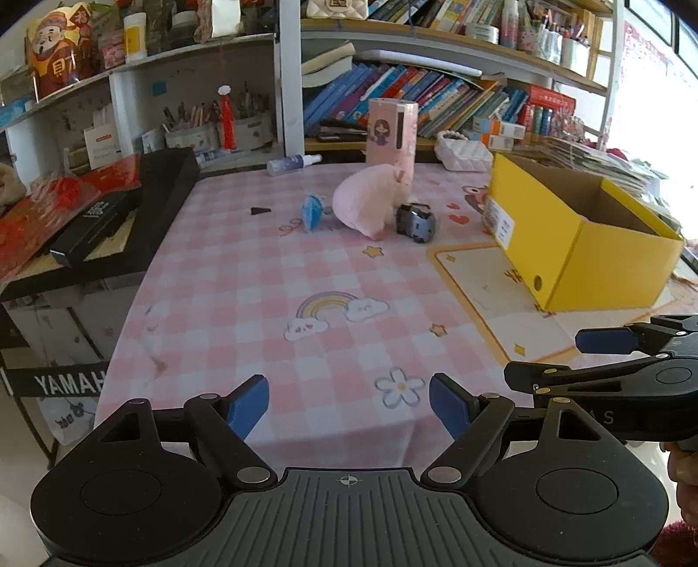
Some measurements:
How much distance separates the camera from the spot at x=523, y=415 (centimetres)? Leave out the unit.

8.4

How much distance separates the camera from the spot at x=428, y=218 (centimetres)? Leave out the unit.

39.2

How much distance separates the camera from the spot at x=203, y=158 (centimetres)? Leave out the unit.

65.6

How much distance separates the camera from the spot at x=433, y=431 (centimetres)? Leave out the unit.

22.7

